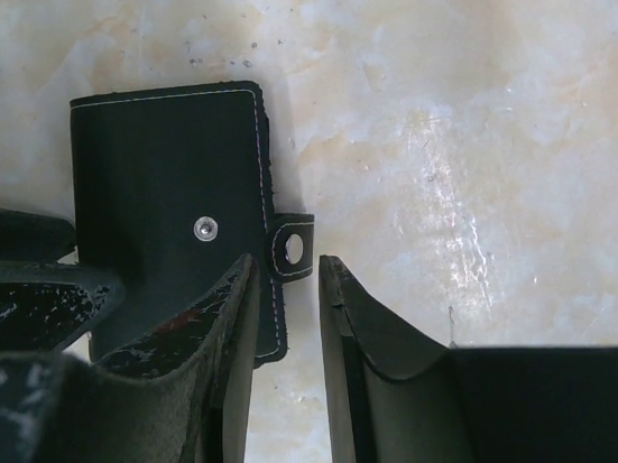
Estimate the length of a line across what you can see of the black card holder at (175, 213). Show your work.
True size ≈ 8.9 cm
Opposite edges: (78, 238), (311, 217)
Size in pixels = √((311 − 78)² + (238 − 217)²) = 234 px
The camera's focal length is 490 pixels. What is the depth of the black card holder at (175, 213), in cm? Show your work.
Distance = focal length × true size / size in pixels = 490 × 8.9 / 234 = 18.6 cm
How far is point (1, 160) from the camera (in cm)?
19.8
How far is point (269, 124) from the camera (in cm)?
19.3
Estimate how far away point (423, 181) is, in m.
0.193
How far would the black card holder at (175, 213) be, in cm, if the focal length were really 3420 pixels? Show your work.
Distance = focal length × true size / size in pixels = 3420 × 8.9 / 234 = 130.1 cm
